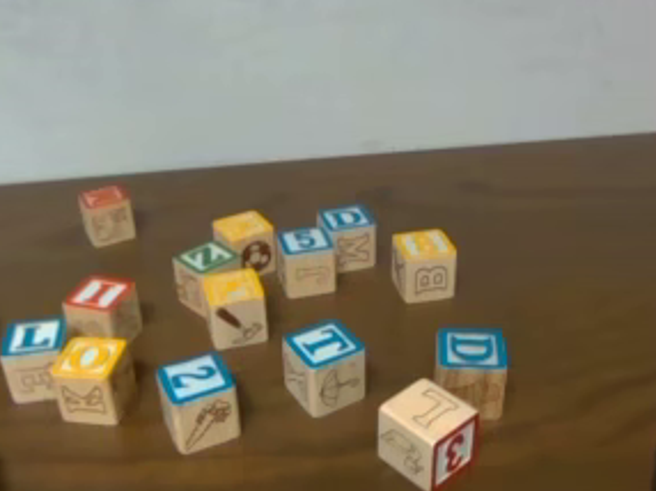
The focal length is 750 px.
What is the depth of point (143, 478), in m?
0.33
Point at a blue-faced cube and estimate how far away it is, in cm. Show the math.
Pixel: (324, 349)
Endpoints: (285, 383), (364, 352)
Apparent size = sqrt((364 - 285)^2 + (383 - 352)^2) = 85 px
Actual size: about 4.2 cm
Depth = focal length * actual size / apparent size = 750 * 4.2 / 85 = 37.1 cm
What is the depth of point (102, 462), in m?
0.34
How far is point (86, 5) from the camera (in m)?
0.55
